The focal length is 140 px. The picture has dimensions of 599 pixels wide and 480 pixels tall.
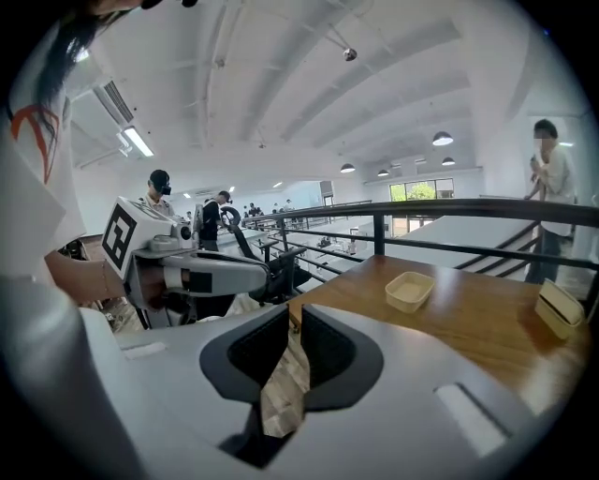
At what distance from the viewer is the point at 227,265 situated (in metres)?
0.124

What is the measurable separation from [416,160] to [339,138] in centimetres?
321.8

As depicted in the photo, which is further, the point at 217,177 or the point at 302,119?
the point at 217,177

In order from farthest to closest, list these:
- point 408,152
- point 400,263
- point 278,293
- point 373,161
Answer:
point 373,161 > point 408,152 > point 278,293 > point 400,263

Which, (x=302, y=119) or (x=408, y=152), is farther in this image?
(x=408, y=152)

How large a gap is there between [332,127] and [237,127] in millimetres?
2724

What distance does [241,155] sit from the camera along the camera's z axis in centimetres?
375.1

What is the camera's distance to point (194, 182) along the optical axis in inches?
134.67

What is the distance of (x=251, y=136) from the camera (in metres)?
3.490

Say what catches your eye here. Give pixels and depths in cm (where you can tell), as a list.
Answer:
- person [552, 187]
- container [409, 290]: 39.6 cm

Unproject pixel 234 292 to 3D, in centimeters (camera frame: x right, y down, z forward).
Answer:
(-6.3, 5.2, 12.4)

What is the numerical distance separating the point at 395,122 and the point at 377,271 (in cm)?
486.9

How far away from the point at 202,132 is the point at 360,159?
19.793 ft

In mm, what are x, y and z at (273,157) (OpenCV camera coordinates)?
(-848, -2597, 4226)

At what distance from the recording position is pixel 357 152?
4.991 meters

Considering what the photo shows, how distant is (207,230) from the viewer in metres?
2.106

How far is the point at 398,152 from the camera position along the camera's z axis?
4.588m

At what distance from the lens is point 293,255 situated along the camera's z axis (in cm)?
107.6
